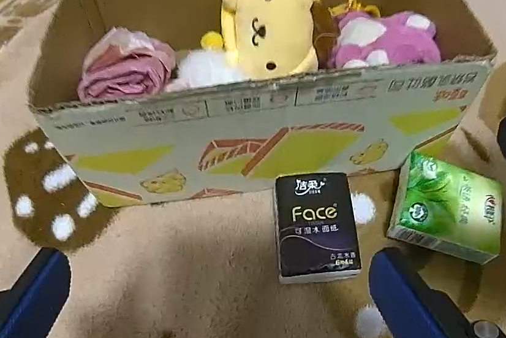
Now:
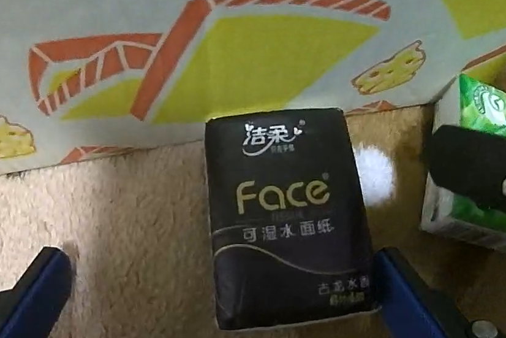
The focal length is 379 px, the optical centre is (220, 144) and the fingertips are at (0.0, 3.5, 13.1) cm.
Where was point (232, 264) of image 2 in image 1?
[289, 245]
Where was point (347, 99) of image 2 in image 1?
[348, 167]
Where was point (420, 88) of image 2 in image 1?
[389, 160]
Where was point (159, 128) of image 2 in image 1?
[252, 180]
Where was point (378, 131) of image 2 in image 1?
[367, 184]
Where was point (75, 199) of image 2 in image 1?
[198, 217]
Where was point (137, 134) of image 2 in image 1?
[240, 183]
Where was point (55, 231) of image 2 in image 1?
[187, 234]
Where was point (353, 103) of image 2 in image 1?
[352, 169]
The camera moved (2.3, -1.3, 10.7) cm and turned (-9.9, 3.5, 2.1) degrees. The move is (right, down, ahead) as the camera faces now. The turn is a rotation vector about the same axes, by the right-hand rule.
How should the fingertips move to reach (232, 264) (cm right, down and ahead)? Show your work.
Match in image 1: (289, 245)
Lens distortion: small
With the camera's turn undone = (289, 245) rotated by (9.9, -3.5, -2.1) degrees = (266, 175)
Disparity in y = 175 - 264 = -89 px
Pixels from centre = 175 - 144 = 31 px
Depth = (focal length · move down - pixels from centre · move ahead) / disparity = (379 · (-1.3) - 31 · 10.7) / (-89) = (-492.7 - 331.7) / (-89) = -824.4 / (-89) = 9.3 cm
Right of the camera = (x - centre x) · depth / focal length = (232 - 220) · 9.3 / 379 = 0.3 cm
Down from the camera = (y - centre y) · depth / focal length = (264 - 144) · 9.3 / 379 = 2.9 cm
From the fingertips = (right, down, depth) - fingertips = (0.3, 2.9, 9.3) - (0.0, 3.5, 13.1) = (0.3, -0.6, -3.8) cm
Between the fingers? maybe
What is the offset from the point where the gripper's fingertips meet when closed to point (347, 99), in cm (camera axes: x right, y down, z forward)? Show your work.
Match in image 1: (348, 167)
Lens distortion: too large to triangulate
Depth ≈ 11.3 cm
Right of the camera ≈ 4.0 cm
Down from the camera ≈ -1.4 cm
From the fingertips = (right, down, depth) - fingertips = (4.0, -1.4, 11.3) - (0.0, 3.5, 13.1) = (4.0, -4.9, -1.8) cm
Between the fingers? no
